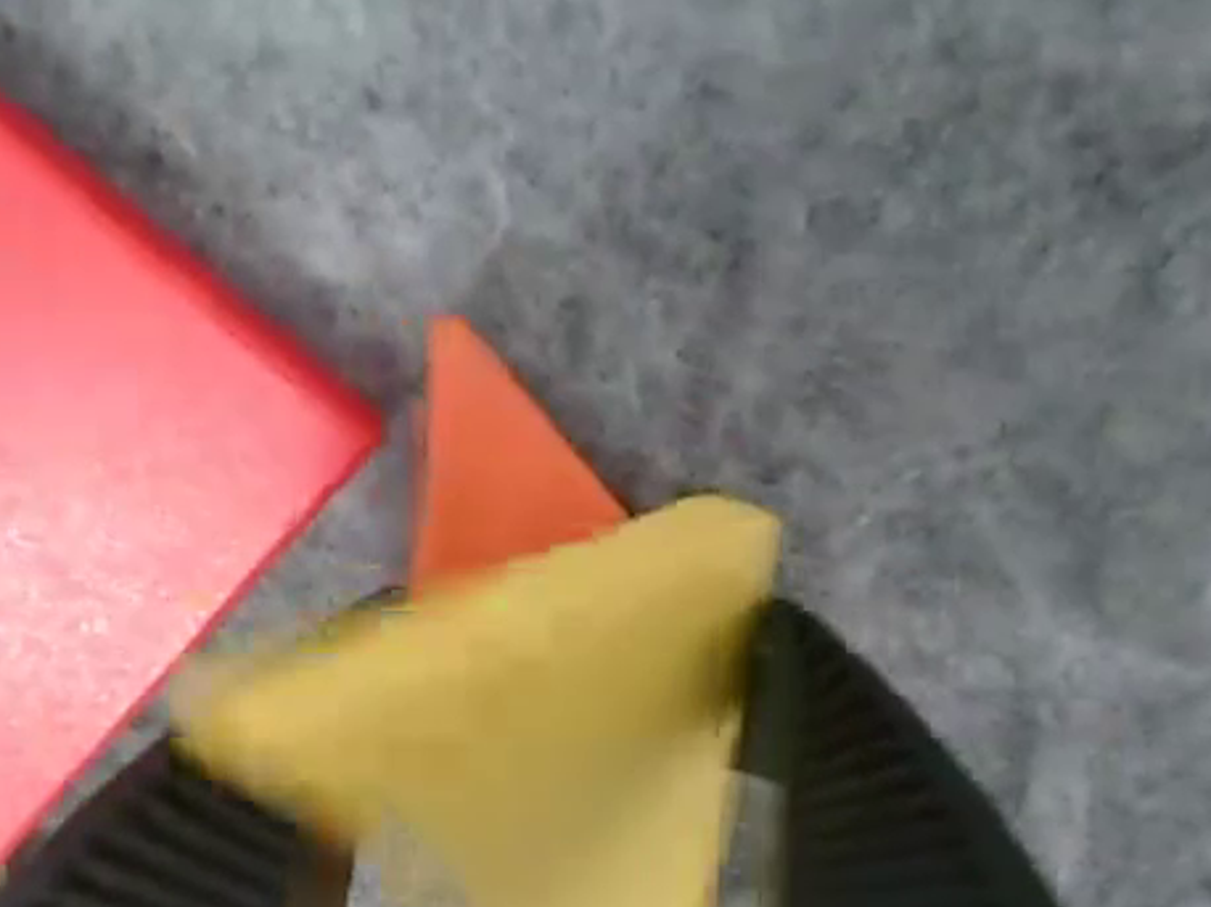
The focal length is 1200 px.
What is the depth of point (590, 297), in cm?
12.6
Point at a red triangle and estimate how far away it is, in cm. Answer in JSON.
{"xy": [56, 429], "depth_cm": 12.2}
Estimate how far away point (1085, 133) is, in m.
0.120
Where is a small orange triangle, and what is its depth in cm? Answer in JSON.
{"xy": [493, 485], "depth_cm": 12.7}
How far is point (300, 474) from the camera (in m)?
0.121
